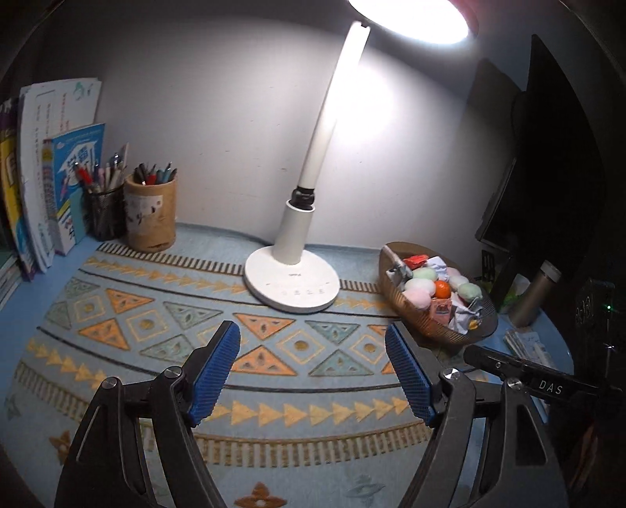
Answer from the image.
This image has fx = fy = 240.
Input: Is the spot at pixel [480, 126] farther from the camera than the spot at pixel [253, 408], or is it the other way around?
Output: the spot at pixel [480, 126]
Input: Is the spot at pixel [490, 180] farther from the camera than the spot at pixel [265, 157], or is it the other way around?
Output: the spot at pixel [490, 180]
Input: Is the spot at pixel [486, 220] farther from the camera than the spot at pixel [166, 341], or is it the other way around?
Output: the spot at pixel [486, 220]
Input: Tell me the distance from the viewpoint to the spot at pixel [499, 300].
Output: roughly 48.7 centimeters
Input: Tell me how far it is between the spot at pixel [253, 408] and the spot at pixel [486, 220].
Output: roughly 50.9 centimeters
